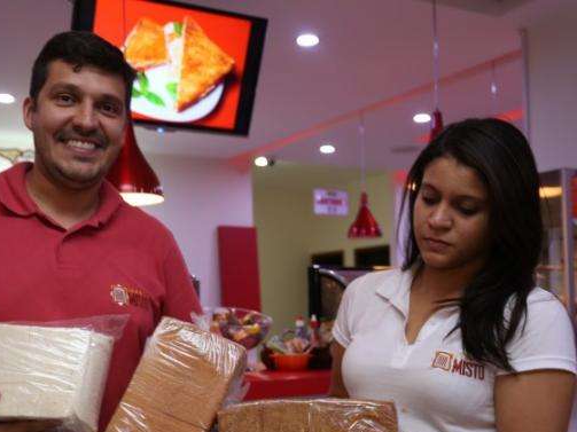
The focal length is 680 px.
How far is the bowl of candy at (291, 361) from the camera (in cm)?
283.0
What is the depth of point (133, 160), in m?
2.844
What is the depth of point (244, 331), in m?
2.799
